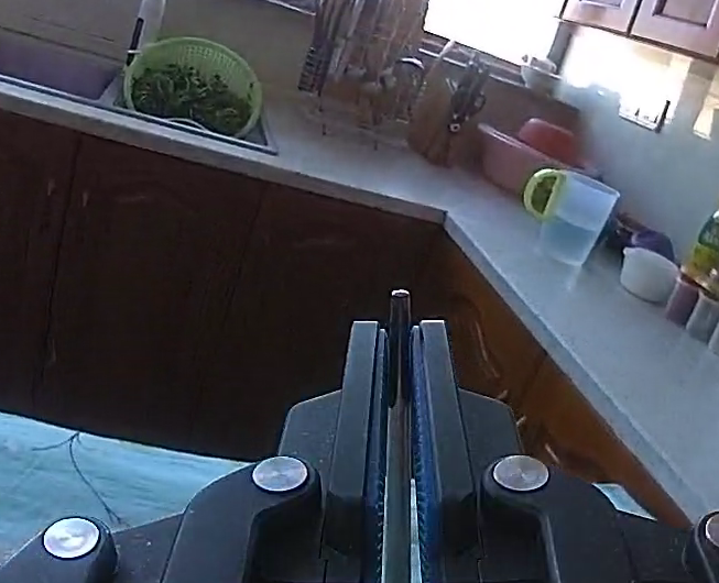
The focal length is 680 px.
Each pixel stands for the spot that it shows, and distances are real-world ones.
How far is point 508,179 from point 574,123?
0.378m

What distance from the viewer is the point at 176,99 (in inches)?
55.65

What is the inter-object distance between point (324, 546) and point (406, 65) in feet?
5.843

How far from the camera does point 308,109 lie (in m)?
1.713

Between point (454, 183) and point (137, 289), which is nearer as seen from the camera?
point (137, 289)

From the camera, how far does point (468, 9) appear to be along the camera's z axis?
70.43 inches

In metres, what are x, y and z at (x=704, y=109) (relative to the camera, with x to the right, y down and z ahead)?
(0.786, -0.391, 1.385)

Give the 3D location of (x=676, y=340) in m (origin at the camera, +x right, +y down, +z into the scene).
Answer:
(0.532, 0.099, 1.079)

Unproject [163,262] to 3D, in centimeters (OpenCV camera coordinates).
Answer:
(-33.7, -4.3, 115.5)

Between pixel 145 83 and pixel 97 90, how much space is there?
0.532 ft

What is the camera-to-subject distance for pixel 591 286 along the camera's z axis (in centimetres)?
119.8

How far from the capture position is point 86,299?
1.157m

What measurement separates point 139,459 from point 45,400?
82.1 cm

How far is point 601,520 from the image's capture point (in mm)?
72

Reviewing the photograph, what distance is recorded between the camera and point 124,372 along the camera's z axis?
1222 millimetres

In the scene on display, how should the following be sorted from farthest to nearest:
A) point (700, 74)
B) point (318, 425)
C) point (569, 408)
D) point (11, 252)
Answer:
point (700, 74) > point (11, 252) > point (569, 408) > point (318, 425)

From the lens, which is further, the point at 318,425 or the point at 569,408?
the point at 569,408

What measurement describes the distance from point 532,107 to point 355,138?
60.6 centimetres

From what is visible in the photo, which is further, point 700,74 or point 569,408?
point 700,74

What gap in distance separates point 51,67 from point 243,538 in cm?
161.9

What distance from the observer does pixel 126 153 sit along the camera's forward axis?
108.4 centimetres

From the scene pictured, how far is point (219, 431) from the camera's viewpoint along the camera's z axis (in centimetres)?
130.1

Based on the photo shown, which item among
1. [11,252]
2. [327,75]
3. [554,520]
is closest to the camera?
[554,520]
